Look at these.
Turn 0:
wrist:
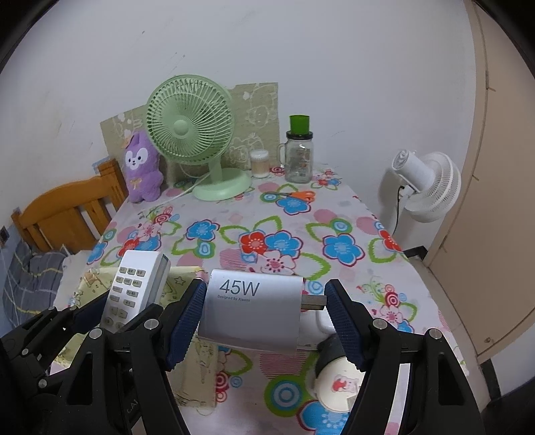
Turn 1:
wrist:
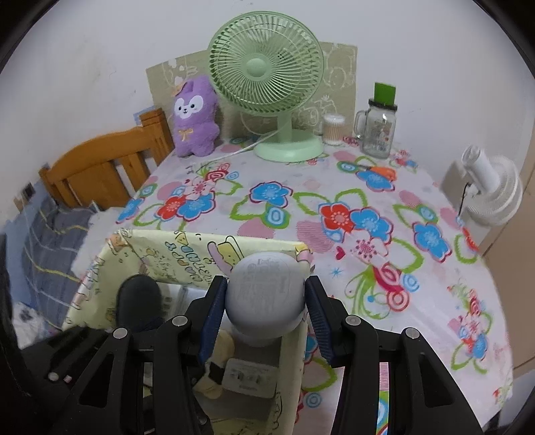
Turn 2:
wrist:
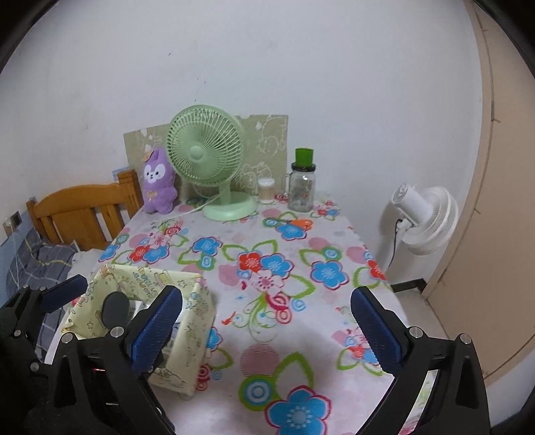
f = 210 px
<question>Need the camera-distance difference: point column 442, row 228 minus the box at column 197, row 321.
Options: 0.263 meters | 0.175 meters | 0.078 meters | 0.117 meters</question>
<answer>0.263 meters</answer>
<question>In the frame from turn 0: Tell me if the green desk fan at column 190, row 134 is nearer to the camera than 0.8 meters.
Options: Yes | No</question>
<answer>Yes</answer>
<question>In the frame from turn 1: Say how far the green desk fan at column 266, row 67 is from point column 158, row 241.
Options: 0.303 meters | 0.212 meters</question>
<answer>0.303 meters</answer>
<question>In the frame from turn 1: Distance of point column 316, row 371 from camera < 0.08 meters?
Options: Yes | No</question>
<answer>No</answer>
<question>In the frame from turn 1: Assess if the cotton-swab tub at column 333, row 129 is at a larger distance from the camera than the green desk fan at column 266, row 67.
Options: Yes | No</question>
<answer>Yes</answer>
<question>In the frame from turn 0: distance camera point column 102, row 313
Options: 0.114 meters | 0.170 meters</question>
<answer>0.114 meters</answer>
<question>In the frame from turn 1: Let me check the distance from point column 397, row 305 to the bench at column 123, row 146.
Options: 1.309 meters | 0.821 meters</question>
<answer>0.821 meters</answer>
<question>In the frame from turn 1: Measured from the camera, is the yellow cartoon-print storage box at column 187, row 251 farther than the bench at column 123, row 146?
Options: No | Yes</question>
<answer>No</answer>
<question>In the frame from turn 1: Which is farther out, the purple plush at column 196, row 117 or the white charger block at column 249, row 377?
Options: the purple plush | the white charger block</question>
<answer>the purple plush</answer>
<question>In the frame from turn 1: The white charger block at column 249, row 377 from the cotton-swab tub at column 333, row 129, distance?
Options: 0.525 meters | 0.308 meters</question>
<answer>0.525 meters</answer>
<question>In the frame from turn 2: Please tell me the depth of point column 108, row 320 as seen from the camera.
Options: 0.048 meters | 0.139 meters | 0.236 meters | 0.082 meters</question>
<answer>0.236 meters</answer>
